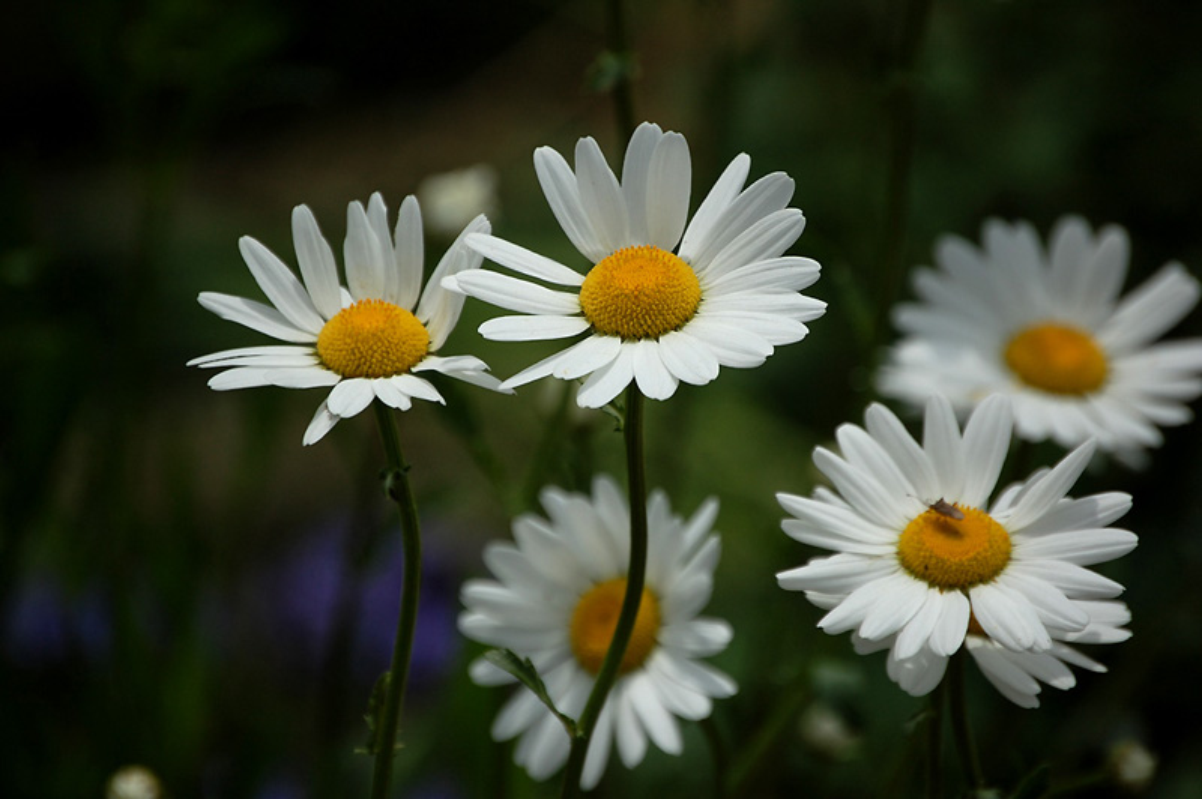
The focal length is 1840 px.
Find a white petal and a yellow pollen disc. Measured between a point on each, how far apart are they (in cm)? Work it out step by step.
White petal: pixel (437, 293), depth ~ 26.2 cm
Yellow pollen disc: pixel (640, 293), depth ~ 25.2 cm
Difference in the image plane ~ 2.9 cm
Depth difference = 26.2 - 25.2 = 1.0 cm
Distance = sqrt(difference in the image plane**2 + depth difference**2) = sqrt(2.9**2 + 1.0**2) = 3.1 cm
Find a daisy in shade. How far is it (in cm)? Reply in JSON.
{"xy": [651, 274], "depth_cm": 25.4}
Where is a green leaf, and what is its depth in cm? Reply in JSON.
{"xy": [528, 681], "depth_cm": 24.3}
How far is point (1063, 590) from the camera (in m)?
0.247
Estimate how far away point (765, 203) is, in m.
0.252
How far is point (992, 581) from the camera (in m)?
0.252
